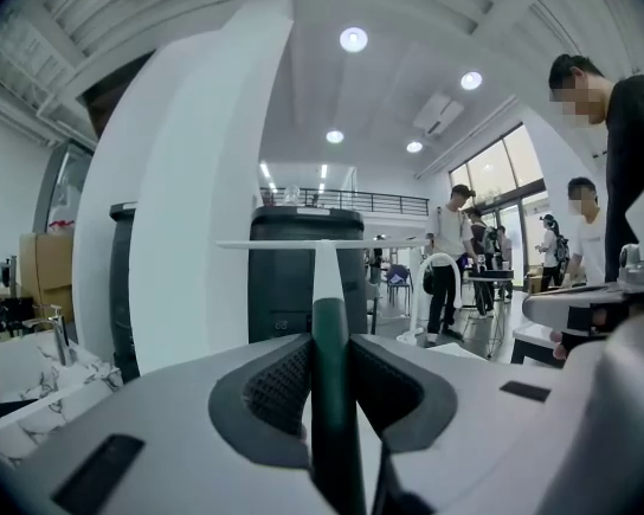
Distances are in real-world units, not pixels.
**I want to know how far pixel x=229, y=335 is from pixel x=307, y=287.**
about 0.37 metres

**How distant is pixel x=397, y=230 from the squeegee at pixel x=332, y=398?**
about 6.78 metres

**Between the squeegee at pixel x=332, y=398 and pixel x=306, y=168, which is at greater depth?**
pixel x=306, y=168

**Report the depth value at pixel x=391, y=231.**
about 6.21 metres

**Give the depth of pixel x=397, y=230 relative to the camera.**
about 6.20 metres

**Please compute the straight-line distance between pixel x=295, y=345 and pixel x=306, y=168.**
about 6.45 metres

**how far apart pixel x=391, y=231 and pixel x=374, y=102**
about 4.22 metres

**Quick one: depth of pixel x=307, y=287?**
about 0.71 metres

